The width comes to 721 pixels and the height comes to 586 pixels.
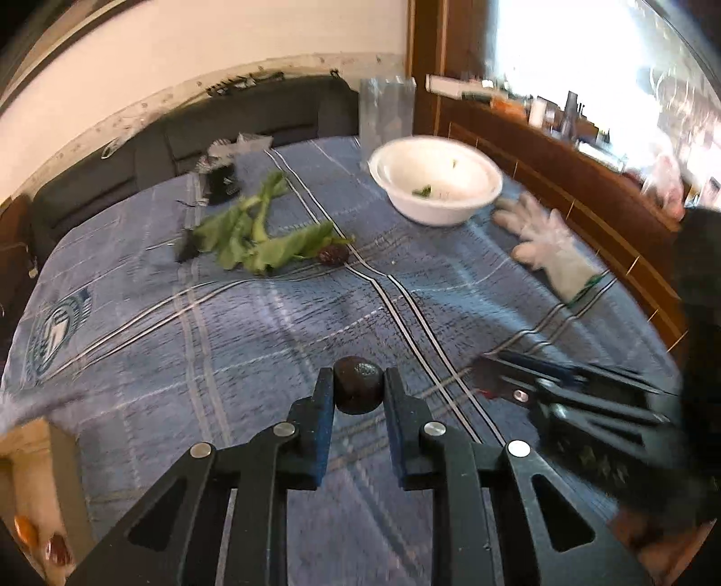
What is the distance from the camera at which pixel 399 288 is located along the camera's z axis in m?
0.202

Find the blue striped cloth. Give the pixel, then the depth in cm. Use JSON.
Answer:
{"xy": [225, 338], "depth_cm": 19.1}

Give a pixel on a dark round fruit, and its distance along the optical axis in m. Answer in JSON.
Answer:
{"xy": [358, 386], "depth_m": 0.115}

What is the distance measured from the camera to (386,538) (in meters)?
0.111

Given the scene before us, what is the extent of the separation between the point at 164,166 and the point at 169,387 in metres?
1.119

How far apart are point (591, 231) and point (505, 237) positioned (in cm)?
38.5

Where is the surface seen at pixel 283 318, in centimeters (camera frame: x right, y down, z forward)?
(-5.6, 1.1, 20.1)

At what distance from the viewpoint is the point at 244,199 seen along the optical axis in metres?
0.321

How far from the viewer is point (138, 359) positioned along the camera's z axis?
0.567ft

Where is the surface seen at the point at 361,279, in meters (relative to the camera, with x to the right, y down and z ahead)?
(0.002, -0.019, 0.213)

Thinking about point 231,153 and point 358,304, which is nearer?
point 358,304

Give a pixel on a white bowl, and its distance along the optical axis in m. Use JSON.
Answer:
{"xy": [435, 180], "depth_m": 0.322}

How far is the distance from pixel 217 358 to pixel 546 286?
11.81 inches

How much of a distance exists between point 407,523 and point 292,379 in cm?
11.7

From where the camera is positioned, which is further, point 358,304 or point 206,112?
point 206,112

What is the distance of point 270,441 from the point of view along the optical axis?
0.072m

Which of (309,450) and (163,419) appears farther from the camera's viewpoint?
(163,419)

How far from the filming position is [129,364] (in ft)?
0.553

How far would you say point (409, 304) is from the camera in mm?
195

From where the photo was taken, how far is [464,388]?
17.2cm
